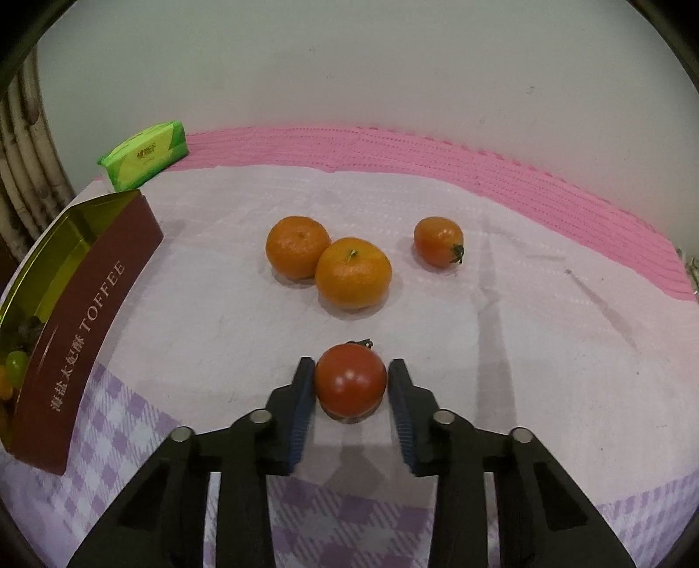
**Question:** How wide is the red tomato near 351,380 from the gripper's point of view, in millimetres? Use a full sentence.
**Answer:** The estimated width of the red tomato near 351,380 is 30 millimetres.

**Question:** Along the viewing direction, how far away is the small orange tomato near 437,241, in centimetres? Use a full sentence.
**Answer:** Measured from the camera, the small orange tomato near 437,241 is 15.2 centimetres away.

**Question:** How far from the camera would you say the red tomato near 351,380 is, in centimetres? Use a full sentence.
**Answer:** Relative to the camera, the red tomato near 351,380 sits at a depth of 10.0 centimetres.

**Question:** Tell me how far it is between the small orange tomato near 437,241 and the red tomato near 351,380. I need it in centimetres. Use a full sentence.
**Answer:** The red tomato near 351,380 lies at a distance from the small orange tomato near 437,241 of about 9.8 centimetres.

